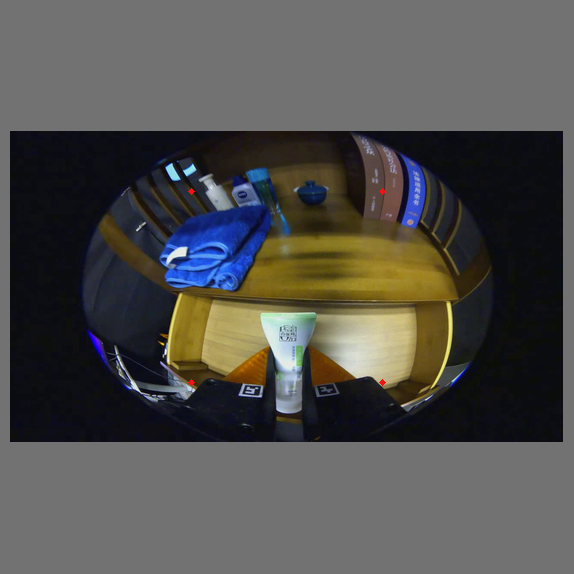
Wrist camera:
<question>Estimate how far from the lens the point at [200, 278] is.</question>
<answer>The point at [200, 278] has a depth from the camera of 173 millimetres.</answer>
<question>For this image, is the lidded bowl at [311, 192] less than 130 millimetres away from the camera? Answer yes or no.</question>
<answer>no</answer>
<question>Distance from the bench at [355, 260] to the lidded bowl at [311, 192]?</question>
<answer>The 3D distance between the lidded bowl at [311, 192] and the bench at [355, 260] comes to 186 millimetres.</answer>
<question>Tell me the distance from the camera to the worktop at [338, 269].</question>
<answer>The estimated depth of the worktop at [338, 269] from the camera is 169 millimetres.</answer>
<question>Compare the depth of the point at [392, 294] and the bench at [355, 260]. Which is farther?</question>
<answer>Of the point at [392, 294] and the bench at [355, 260], the more remote from the camera is the bench at [355, 260].</answer>
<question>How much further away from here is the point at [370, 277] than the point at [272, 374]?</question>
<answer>Along the optical axis, the point at [370, 277] lies beyond the point at [272, 374] by 69 millimetres.</answer>
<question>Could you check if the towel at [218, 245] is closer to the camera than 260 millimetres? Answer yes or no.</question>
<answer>yes</answer>
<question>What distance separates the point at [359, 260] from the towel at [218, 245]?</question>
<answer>In the real scene, the point at [359, 260] and the towel at [218, 245] are separated by 184 millimetres, point to point.</answer>
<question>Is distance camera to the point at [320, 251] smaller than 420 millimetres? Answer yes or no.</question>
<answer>yes</answer>
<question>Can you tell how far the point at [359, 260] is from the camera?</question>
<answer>The point at [359, 260] lies at roughly 169 millimetres from the camera.</answer>
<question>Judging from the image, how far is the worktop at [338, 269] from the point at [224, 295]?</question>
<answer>The worktop at [338, 269] and the point at [224, 295] sit about 158 millimetres from each other.</answer>
